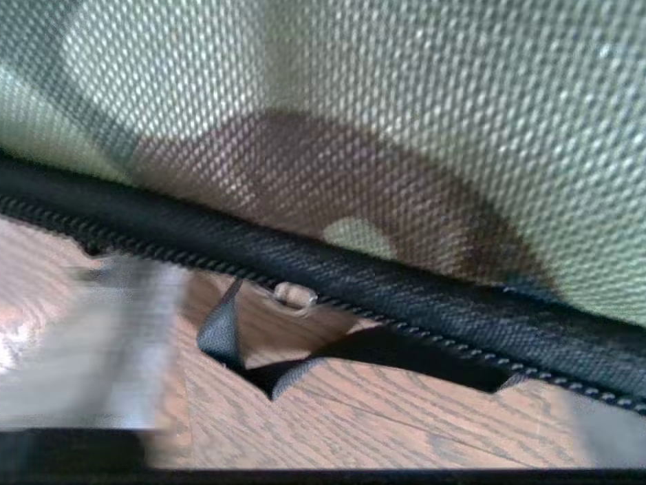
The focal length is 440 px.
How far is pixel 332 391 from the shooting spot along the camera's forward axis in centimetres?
26.7

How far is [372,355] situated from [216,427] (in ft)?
0.52

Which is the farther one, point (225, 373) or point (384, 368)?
point (225, 373)

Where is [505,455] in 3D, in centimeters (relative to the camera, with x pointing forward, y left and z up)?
(23.3, -9.6, -11.2)

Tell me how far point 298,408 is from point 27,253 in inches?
10.18

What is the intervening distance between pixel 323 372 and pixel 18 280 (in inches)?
11.45

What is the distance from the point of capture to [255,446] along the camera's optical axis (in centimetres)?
31.4

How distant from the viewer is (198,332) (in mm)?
277

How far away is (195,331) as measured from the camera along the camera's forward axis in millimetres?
300

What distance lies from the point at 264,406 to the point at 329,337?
0.270ft

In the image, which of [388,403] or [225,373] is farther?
[225,373]

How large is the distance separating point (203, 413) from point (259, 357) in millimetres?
86

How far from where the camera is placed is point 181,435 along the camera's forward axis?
1.142 feet

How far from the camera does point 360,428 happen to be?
26.8 centimetres

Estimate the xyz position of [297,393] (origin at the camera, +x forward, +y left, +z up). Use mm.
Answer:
(280, 16, -96)

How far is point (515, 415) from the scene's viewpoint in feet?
0.73

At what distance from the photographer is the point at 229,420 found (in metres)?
0.32

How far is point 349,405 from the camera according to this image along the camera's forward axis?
26.5 cm

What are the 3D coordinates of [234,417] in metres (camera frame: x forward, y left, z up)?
(0.314, 0.064, -0.125)

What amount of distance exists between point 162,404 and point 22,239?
0.579 feet
